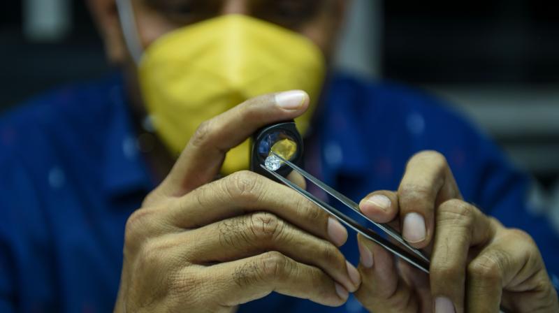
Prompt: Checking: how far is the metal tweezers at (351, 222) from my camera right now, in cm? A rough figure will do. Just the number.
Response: 43

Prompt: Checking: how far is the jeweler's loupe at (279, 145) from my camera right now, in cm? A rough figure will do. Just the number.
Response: 43

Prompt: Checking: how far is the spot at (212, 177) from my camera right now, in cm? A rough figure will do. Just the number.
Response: 44

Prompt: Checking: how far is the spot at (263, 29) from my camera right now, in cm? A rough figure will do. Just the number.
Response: 55

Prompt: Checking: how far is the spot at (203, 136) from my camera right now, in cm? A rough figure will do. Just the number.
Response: 44

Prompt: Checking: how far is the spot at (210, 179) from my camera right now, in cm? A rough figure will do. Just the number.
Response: 44

